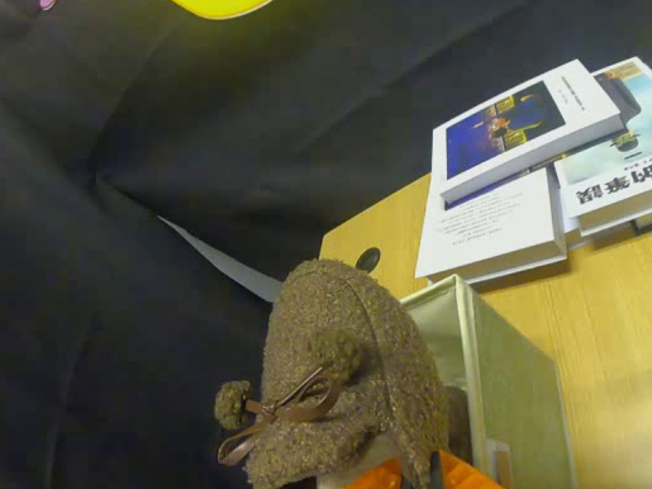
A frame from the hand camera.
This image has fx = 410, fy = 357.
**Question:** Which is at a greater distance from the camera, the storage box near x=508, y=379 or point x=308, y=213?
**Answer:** Point x=308, y=213

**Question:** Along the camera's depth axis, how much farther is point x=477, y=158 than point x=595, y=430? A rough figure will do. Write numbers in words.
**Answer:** Nineteen centimetres

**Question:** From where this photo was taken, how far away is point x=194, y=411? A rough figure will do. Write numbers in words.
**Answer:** Eighty-one centimetres

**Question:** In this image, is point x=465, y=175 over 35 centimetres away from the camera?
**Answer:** Yes

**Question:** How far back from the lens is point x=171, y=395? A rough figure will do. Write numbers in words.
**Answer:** Seventy-nine centimetres

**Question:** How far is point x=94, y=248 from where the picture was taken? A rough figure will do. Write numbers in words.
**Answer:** Eighty-one centimetres

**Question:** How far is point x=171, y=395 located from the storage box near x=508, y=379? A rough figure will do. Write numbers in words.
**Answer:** Seventy-seven centimetres

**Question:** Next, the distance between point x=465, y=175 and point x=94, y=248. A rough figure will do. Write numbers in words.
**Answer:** Seventy-six centimetres

